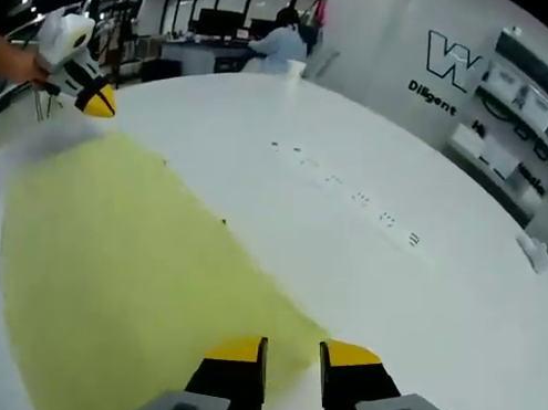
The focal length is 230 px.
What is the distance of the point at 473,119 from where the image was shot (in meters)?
1.482

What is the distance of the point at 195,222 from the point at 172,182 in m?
0.063

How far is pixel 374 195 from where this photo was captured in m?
0.294

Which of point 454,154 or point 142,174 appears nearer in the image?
point 142,174

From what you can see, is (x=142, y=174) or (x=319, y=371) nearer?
(x=319, y=371)

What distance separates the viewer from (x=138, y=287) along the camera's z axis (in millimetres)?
133

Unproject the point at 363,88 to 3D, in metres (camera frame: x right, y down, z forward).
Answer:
(0.887, -1.223, 2.074)

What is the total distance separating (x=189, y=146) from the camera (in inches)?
11.30

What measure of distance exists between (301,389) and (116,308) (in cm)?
12.9

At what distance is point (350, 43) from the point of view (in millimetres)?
1859

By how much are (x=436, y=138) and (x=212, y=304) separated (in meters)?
2.434

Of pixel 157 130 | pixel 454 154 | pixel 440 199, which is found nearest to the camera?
pixel 157 130

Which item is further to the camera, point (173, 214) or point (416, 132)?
point (416, 132)

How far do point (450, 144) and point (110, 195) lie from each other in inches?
75.20

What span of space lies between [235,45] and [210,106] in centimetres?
185.9

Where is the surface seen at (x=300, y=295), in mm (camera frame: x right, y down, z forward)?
(19, 67, 163)

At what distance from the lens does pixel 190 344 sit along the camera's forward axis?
0.114 m

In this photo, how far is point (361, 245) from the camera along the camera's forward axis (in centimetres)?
21.6

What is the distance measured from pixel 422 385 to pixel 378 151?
0.405m

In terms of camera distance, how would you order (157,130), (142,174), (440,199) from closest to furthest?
(142,174) < (157,130) < (440,199)

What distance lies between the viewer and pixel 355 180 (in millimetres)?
310

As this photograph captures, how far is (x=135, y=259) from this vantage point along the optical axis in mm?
149

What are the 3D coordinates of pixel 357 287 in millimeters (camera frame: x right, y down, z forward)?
(69, 68, 178)
